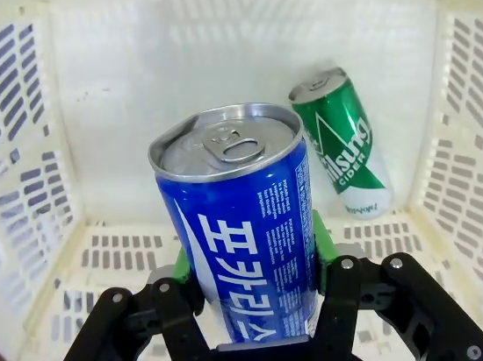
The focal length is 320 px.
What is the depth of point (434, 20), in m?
0.237
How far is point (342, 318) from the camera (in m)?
0.079
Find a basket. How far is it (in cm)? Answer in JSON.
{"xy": [90, 45], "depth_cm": 24.6}
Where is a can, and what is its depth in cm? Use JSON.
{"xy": [328, 107], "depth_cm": 22.5}
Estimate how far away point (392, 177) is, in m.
0.305
